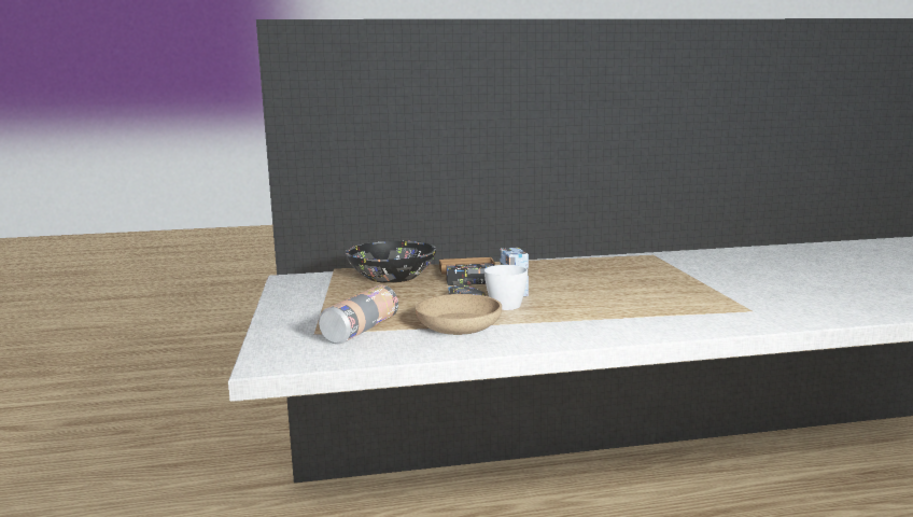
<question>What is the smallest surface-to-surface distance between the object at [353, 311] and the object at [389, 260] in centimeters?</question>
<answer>~16.1cm</answer>
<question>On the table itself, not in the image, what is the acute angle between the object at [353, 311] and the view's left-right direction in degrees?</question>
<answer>~64 degrees</answer>
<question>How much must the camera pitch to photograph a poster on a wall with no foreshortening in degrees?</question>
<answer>~13 degrees</answer>
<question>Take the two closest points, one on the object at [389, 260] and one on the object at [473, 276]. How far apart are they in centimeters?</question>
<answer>~3.1cm</answer>
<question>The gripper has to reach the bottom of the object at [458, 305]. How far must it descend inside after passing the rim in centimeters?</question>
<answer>~2.5cm</answer>
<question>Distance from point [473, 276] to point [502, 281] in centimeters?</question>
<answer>~17.6cm</answer>
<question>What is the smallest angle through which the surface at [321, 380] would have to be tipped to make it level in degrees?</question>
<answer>~90 degrees</answer>
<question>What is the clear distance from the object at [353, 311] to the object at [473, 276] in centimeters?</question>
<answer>~20.4cm</answer>
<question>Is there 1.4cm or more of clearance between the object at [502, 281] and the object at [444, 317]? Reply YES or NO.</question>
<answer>YES</answer>
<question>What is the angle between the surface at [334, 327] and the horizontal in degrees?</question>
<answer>~90 degrees</answer>
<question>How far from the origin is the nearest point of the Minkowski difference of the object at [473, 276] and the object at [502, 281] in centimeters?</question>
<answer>~10.6cm</answer>
